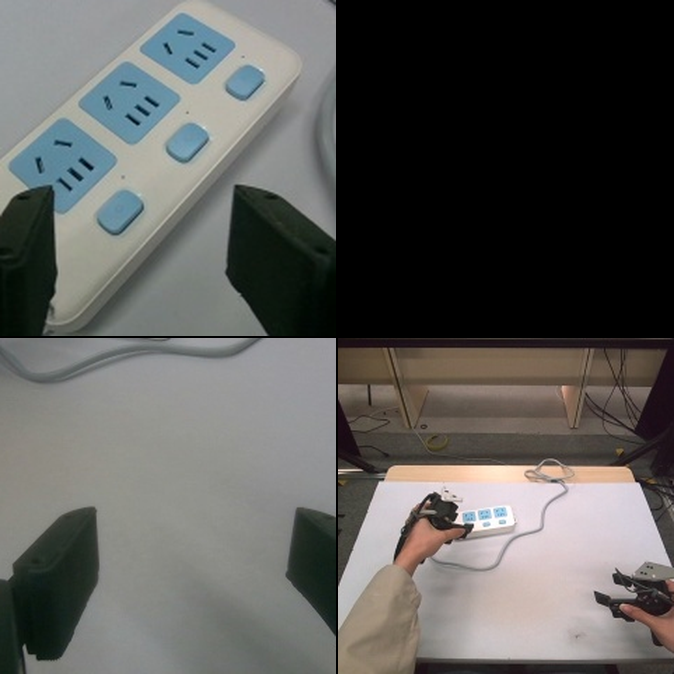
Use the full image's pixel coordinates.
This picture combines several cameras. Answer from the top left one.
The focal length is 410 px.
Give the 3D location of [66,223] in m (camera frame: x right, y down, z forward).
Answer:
(-0.040, 0.022, 0.155)

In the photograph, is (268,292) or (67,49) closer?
(268,292)

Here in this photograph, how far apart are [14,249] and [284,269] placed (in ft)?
0.172

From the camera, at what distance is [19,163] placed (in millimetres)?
165

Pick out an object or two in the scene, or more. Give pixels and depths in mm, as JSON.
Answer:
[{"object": "white power strip", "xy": [135, 148], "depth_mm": 173}]

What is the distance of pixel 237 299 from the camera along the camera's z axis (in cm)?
17.7

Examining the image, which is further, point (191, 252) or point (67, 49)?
point (67, 49)

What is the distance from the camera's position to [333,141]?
0.215 m

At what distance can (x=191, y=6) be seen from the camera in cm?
21.7

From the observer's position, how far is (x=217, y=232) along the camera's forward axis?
191 mm

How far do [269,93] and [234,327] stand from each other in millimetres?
104

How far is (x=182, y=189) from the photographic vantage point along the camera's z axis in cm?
16.6

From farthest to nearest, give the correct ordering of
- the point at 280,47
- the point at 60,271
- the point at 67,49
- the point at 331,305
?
the point at 67,49 > the point at 280,47 > the point at 60,271 > the point at 331,305

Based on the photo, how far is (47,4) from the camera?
0.839 ft

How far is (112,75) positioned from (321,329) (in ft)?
0.477

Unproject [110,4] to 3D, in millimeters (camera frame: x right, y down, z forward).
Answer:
(-37, -103, 259)

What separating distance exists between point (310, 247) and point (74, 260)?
0.096 m

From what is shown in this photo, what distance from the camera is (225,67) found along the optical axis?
0.198 m
